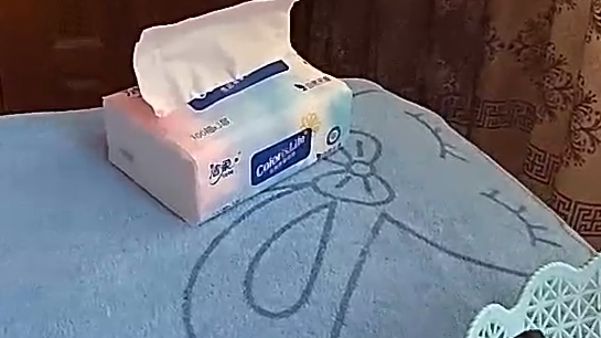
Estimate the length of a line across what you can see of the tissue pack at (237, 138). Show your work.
True size ≈ 14.8 cm
Opposite edges: (116, 165), (350, 114)
Size in the image = √((350 - 116)² + (165 - 114)²) = 239 px
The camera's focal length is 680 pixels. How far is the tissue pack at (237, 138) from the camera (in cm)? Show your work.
Depth = focal length · true size / size in the image = 680 · 14.8 / 239 = 42.1 cm
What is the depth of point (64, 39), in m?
1.364
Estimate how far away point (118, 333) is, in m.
0.297
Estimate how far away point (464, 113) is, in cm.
103.6
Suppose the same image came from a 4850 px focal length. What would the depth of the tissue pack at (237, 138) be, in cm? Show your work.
Depth = focal length · true size / size in the image = 4850 · 14.8 / 239 = 300.3 cm
